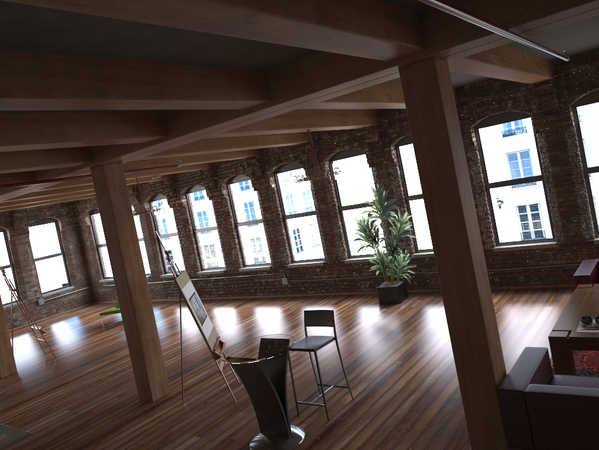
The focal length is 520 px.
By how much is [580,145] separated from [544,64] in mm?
1444

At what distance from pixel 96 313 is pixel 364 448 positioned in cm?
1140

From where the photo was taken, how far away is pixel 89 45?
3.03 m

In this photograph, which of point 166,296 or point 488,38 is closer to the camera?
point 488,38

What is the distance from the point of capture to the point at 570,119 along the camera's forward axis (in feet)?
24.9

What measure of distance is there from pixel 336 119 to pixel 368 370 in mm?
3901

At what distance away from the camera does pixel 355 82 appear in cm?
428

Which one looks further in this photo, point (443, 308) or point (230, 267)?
point (230, 267)

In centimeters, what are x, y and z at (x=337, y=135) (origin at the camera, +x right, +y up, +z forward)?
(73, 126, 994)

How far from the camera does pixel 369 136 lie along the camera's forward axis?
9.34 meters

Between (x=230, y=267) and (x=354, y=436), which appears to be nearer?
(x=354, y=436)

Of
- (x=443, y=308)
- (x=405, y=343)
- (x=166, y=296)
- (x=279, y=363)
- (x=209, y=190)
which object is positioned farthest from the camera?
(x=166, y=296)

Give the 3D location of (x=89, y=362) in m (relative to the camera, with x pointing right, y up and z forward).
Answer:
(-3.69, -2.84, 9.11)

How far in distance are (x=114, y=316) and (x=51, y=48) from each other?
11227 mm

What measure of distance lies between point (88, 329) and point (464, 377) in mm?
10251

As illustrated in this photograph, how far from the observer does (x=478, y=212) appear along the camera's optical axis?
8614 mm

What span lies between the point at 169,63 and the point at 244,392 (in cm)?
420

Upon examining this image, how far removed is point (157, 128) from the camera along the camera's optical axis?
5401 mm

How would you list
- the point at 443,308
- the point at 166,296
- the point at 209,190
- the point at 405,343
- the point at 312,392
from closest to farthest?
the point at 312,392
the point at 405,343
the point at 443,308
the point at 209,190
the point at 166,296

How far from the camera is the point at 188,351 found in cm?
861

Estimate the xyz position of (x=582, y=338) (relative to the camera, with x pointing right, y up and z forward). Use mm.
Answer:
(2488, -1209, 4549)

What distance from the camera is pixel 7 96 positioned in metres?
2.80

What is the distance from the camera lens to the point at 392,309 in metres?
8.67
